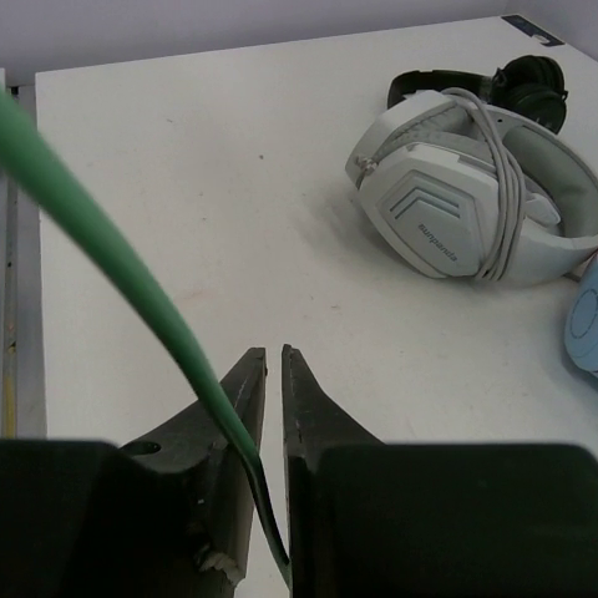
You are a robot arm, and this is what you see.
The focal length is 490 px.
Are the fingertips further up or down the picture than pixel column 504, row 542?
up

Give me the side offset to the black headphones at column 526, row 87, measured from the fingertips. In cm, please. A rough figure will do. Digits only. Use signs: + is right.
22

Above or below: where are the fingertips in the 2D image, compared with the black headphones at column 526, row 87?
below

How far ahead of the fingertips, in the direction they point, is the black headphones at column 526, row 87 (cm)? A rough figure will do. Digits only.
36

